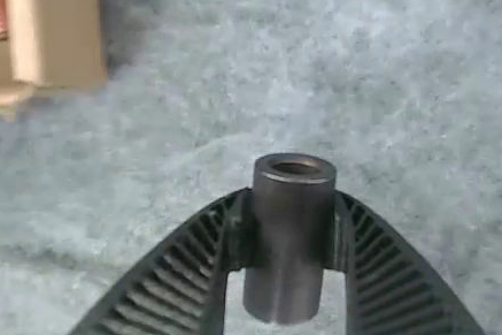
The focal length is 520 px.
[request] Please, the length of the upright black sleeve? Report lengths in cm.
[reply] Roughly 4.0 cm
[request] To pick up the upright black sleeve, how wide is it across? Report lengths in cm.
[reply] Roughly 1.7 cm
